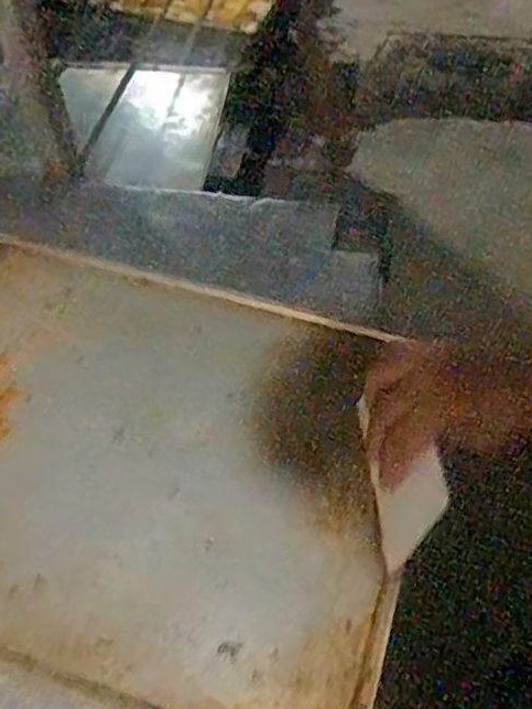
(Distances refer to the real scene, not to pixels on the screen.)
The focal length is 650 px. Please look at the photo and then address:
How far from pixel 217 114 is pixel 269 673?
0.754 meters

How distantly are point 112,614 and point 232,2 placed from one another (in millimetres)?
1324

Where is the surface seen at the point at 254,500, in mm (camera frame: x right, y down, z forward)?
(-7, 104, 460)

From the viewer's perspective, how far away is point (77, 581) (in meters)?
0.429

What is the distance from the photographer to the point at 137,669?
39.0cm

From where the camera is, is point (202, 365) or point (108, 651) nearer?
point (108, 651)

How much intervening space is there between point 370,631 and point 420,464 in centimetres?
11.2

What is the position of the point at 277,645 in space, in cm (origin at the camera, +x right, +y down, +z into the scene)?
(0.7, 18.0, 39.9)

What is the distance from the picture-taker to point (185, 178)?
82.6 cm

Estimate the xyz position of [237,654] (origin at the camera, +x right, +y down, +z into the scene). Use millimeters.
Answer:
(-17, 184, 396)

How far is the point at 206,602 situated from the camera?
41.8cm

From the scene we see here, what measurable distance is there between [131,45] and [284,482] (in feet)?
3.965

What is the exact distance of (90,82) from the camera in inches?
35.97

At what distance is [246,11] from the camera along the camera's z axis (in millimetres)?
1342

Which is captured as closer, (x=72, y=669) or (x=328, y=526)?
(x=72, y=669)

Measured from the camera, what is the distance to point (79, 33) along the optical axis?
1.336 m

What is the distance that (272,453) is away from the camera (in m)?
0.483

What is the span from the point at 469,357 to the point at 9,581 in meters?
0.345

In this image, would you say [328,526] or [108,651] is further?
[328,526]

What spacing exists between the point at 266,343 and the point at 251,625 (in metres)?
0.226

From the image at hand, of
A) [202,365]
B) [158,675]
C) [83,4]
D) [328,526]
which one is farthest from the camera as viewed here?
[83,4]

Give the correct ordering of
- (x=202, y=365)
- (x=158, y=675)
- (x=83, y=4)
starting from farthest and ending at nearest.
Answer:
(x=83, y=4) > (x=202, y=365) > (x=158, y=675)

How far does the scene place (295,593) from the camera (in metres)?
0.417
